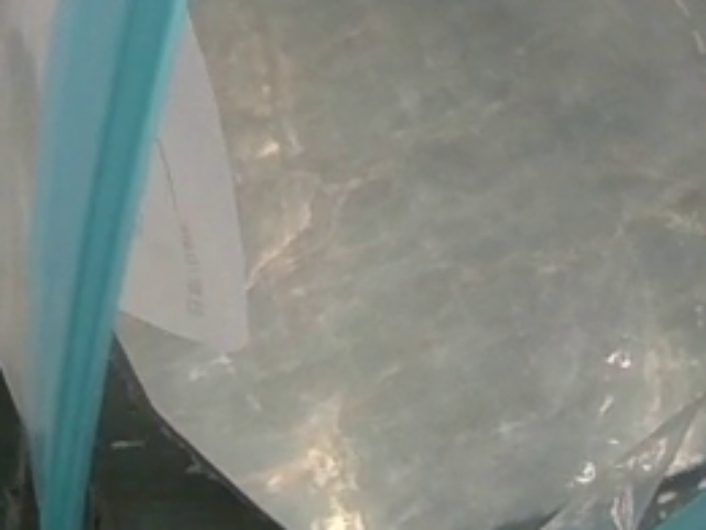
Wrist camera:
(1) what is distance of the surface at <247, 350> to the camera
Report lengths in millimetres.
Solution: That's 333 mm.
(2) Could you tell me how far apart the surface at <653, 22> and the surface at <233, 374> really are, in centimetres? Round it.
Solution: Estimated: 15 cm.
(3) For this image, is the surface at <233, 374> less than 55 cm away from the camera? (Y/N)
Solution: Y
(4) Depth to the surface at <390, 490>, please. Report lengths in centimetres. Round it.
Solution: That's 37 cm.
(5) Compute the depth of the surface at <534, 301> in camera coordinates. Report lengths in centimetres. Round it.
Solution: Maybe 36 cm.
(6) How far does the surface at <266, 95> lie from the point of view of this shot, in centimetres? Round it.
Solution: The camera is 30 cm from the surface at <266, 95>.
